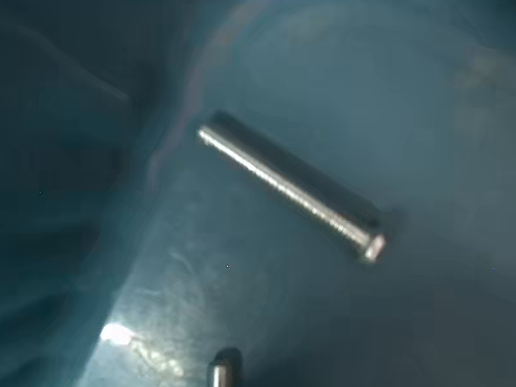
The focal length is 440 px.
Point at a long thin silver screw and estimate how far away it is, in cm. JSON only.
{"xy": [368, 241], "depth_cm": 9.1}
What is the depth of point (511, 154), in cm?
8.6
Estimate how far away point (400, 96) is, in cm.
8.6
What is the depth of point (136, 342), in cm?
9.9
